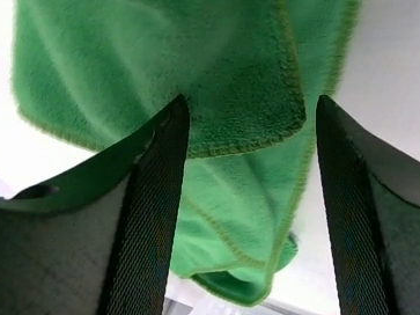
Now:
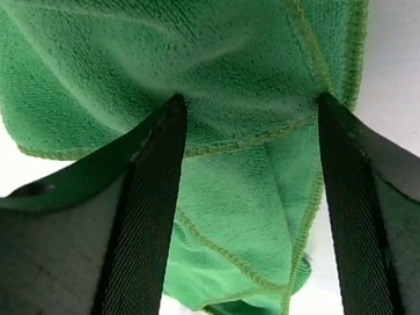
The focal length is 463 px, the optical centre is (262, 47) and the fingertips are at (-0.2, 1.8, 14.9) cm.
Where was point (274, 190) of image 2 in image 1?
[261, 168]
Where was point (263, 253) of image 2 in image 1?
[243, 225]
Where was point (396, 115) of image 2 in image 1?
[388, 110]
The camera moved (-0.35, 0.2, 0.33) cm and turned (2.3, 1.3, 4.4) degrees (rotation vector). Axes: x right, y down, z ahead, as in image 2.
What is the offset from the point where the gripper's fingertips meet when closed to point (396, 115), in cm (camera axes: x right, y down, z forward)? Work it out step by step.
Same point in image 1: (388, 110)
Lens distortion: small
Corrected for the turn = (388, 110) rotated by (-2.3, -1.3, -4.4) degrees = (383, 119)
Disparity in x = 383 - 396 = -13 px
Pixels from centre = 383 - 262 = 121 px
Depth = (focal length * move right - pixels from centre * move ahead) / disparity = (463 * (-0.35) - 121 * 0.33) / (-13) = (-162.05 - 39.93) / (-13) = -201.98 / (-13) = 15.5 cm
Right of the camera = (x - centre x) * depth / focal length = (396 - 262) * 15.5 / 463 = 4.5 cm
Down from the camera = (y - centre y) * depth / focal length = (115 - 47) * 15.5 / 463 = 2.3 cm
From the fingertips = (right, down, depth) - fingertips = (4.5, 2.3, 15.5) - (-0.2, 1.8, 14.9) = (4.7, 0.5, 0.6) cm
If I closed now, would that point be between the fingertips? maybe
